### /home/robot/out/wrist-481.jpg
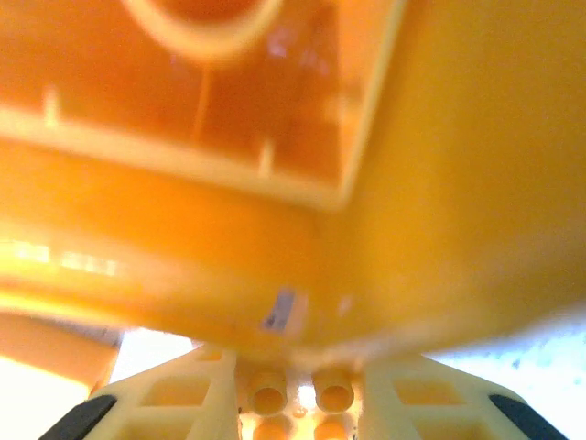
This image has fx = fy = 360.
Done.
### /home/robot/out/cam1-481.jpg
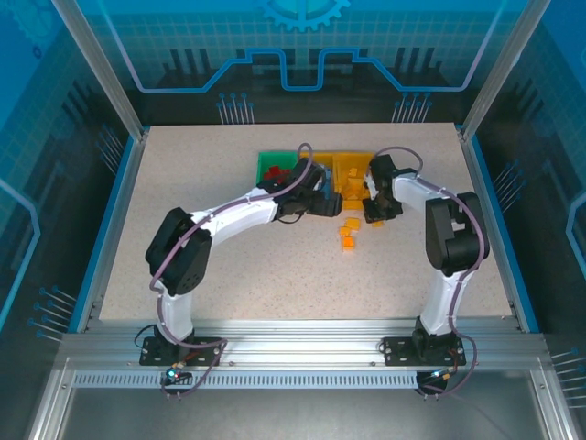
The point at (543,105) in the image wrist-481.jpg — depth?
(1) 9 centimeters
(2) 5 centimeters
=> 1
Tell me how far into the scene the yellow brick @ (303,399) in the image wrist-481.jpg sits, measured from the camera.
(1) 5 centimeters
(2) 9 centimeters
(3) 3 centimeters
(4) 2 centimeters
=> 2
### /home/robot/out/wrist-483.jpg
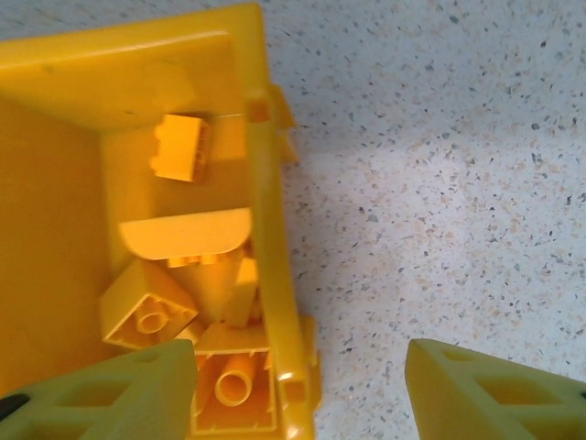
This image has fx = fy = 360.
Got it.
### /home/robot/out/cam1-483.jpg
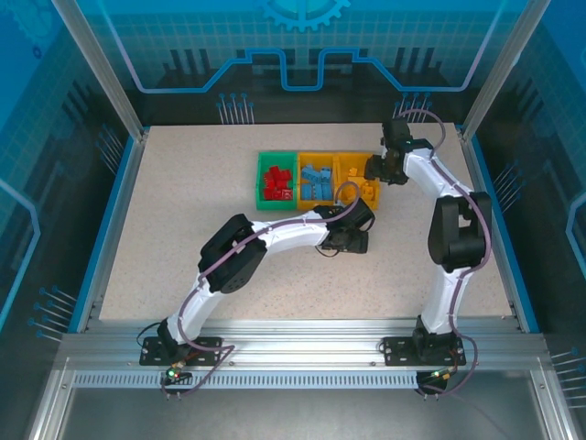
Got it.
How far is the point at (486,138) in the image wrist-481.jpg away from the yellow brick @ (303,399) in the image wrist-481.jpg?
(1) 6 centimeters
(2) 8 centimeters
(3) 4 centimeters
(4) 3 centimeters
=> 2
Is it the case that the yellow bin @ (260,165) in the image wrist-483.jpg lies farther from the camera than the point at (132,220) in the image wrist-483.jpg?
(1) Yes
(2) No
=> 2
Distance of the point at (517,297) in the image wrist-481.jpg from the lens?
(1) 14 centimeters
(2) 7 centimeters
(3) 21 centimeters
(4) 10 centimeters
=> 4
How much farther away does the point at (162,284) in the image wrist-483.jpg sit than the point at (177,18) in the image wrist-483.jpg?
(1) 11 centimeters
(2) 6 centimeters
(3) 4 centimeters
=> 2
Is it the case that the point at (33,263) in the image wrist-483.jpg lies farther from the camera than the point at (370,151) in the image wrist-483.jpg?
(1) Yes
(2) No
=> 2
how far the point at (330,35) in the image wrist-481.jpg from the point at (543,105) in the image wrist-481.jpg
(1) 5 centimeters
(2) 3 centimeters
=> 1
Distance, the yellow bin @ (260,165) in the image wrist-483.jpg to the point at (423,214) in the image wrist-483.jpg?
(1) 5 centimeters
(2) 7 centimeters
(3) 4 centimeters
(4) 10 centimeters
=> 4
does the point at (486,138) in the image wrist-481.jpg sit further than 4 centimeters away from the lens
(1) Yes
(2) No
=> 1
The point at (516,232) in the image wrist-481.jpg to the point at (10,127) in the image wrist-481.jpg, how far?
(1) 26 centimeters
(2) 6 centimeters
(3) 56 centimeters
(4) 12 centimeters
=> 4
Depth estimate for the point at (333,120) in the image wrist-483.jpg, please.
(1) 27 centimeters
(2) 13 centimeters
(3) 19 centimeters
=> 3
